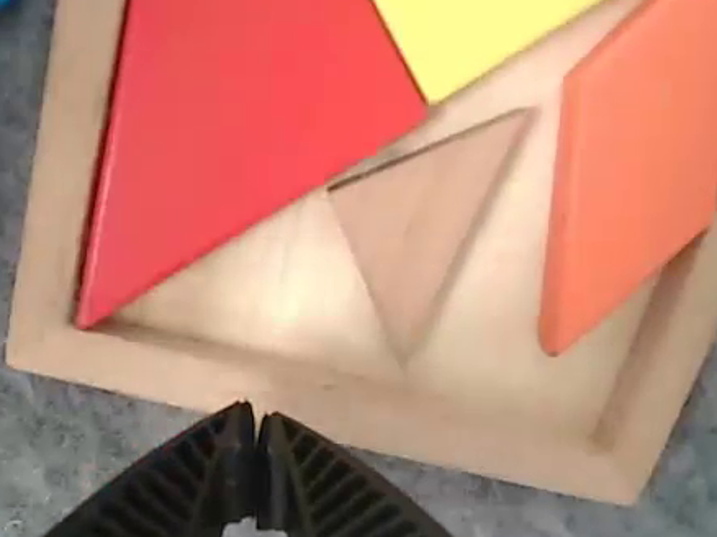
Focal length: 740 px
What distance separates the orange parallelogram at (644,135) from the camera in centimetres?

13.2cm.

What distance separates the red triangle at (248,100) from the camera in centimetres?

12.4cm.

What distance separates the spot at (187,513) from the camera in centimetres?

9.9cm.

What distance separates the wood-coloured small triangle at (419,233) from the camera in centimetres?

13.6cm.

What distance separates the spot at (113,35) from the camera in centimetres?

12.1cm.

